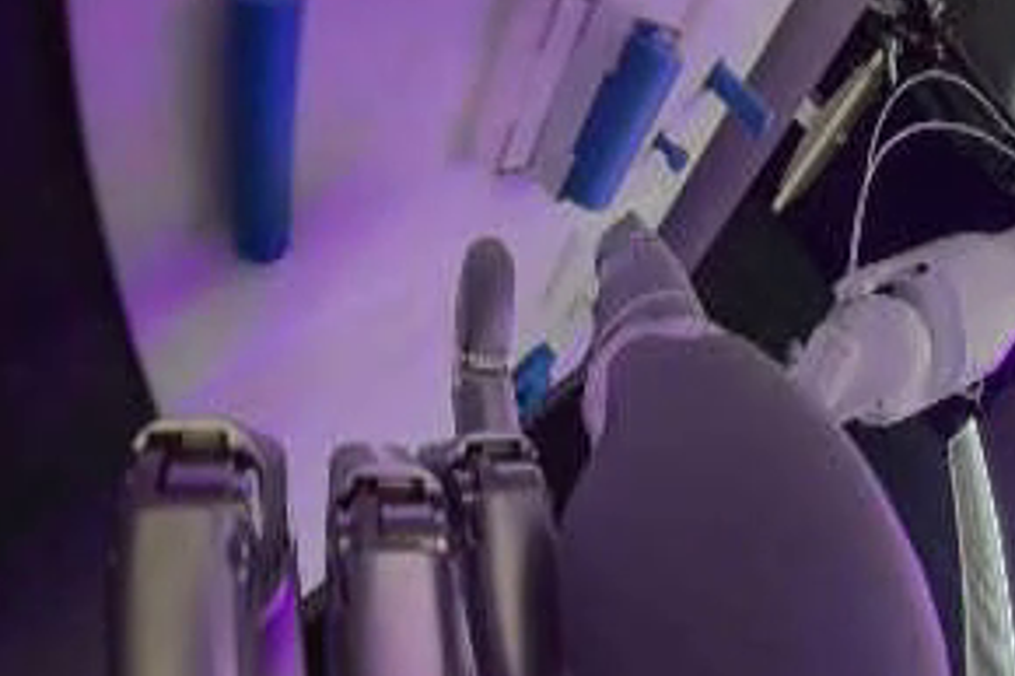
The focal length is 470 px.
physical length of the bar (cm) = 6.2
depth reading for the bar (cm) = 15.4
